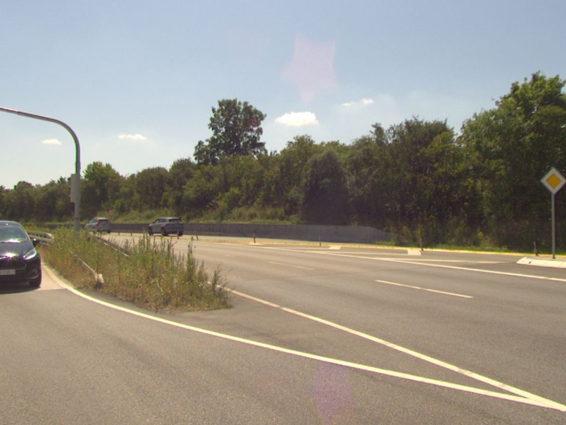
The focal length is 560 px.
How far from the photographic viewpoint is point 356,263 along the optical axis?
1800 centimetres

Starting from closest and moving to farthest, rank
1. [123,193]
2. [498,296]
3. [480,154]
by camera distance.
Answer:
[498,296] → [480,154] → [123,193]

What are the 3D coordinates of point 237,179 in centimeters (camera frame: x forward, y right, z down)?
(5314, -443, -308)

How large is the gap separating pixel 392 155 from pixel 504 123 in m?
7.56

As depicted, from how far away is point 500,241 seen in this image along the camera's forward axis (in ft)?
104

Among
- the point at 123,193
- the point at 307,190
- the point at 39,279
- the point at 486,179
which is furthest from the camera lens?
the point at 123,193

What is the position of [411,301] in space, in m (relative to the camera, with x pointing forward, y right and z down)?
(10.00, 2.26, 1.52)

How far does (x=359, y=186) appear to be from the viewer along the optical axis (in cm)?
4017

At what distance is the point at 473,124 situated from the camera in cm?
3363

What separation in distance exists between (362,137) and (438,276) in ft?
88.8

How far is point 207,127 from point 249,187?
15.2 metres

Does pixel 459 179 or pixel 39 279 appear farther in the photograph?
pixel 459 179

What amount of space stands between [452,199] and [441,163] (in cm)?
261

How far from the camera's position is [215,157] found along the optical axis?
62552 millimetres

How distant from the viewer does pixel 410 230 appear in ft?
118

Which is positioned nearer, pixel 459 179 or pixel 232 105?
pixel 459 179

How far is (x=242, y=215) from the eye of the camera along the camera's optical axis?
47305 mm

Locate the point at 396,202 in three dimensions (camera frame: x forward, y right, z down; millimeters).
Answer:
(37455, 7473, -686)

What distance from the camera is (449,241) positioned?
33.0 metres

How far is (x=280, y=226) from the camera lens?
138 ft

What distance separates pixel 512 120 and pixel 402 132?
6.55 metres

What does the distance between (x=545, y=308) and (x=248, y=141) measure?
5601cm

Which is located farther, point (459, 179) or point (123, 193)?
point (123, 193)
